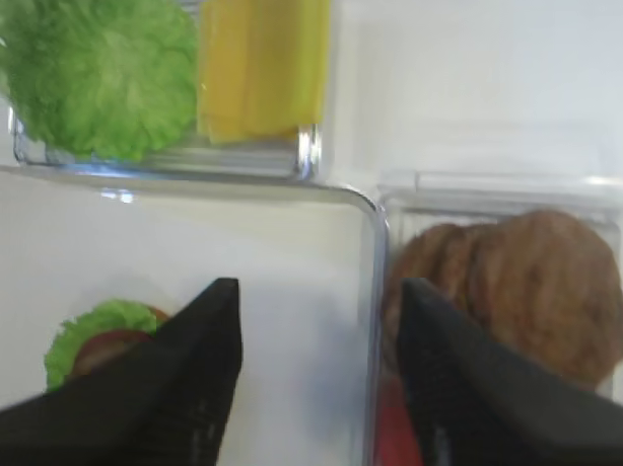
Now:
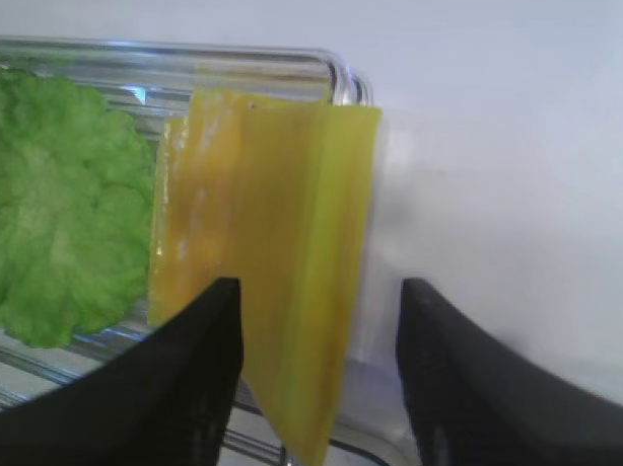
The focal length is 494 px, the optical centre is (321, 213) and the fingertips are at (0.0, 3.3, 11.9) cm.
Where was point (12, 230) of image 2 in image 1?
[97, 88]
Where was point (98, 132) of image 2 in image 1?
[156, 14]
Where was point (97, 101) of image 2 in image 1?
out of view
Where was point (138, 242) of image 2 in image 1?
[186, 85]
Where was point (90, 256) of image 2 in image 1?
[154, 99]
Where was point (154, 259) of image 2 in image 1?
[200, 93]
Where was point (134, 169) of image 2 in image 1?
[181, 37]
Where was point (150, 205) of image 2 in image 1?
[194, 59]
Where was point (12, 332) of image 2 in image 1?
[100, 155]
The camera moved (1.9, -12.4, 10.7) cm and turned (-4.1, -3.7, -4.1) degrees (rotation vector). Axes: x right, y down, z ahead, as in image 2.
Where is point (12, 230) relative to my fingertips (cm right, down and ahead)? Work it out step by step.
Match in image 1: (97, 88)
Lens distortion: small
With the camera's turn undone = (97, 88) rotated by (4.1, 3.7, 4.1) degrees = (141, 39)
Shift in y = 39 − 230 = -191 px
Pixels from centre = 39 − 213 = -174 px
Depth = (focal length × move down − pixels from centre × move ahead) ÷ shift = (494 × (-12.4) − (-174) × 10.7) ÷ (-191) = (-6125.6 − (-1861.8)) ÷ (-191) = -4263.8 ÷ (-191) = 22.3 cm
Right of the camera ≈ -13.7 cm
Down from the camera ≈ 0.8 cm
From the fingertips = (right, down, depth) − fingertips = (-13.7, 0.8, 22.3) − (0.0, 3.3, 11.9) = (-13.7, -2.5, 10.4) cm
Between the fingers? no
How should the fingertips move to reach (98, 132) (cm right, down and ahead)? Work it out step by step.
Match in image 1: (156, 14)
Lens distortion: small
With the camera's turn undone = (156, 14) rotated by (4.1, 3.7, 4.1) degrees = (202, -35)
Shift in y = -35 − 132 = -167 px
Pixels from centre = -35 − 213 = -248 px
Depth = (focal length × move down − pixels from centre × move ahead) ÷ shift = (494 × (-12.4) − (-248) × 10.7) ÷ (-167) = (-6125.6 − (-2653.6)) ÷ (-167) = -3472 ÷ (-167) = 20.8 cm
Right of the camera = (x − centre x) × depth ÷ focal length = (98 − 321) × 20.8 ÷ 494 = -9.4 cm
Down from the camera = (y − centre y) × depth ÷ focal length = (132 − 213) × 20.8 ÷ 494 = -3.4 cm
From the fingertips = (right, down, depth) − fingertips = (-9.4, -3.4, 20.8) − (0.0, 3.3, 11.9) = (-9.4, -6.7, 8.9) cm
Between the fingers? no
